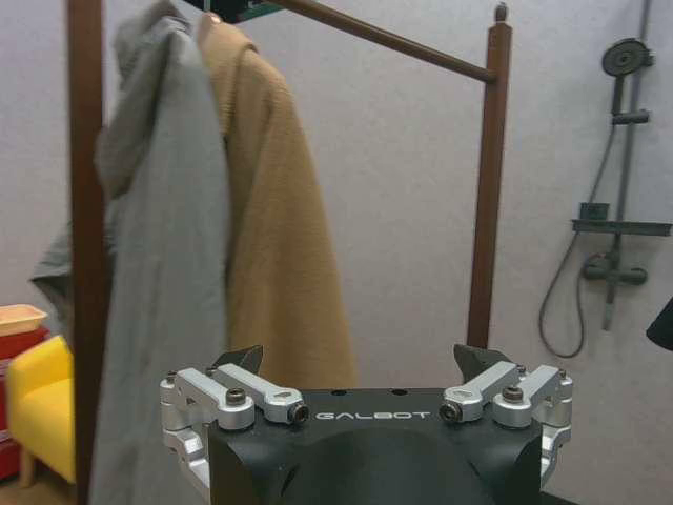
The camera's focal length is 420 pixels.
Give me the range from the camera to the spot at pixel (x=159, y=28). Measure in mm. 396 mm.
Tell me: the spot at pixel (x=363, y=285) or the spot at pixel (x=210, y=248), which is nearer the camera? The spot at pixel (x=210, y=248).
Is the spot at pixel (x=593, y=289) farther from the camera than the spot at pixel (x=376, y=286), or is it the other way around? The spot at pixel (x=376, y=286).
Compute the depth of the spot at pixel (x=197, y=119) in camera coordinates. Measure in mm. 326 mm.
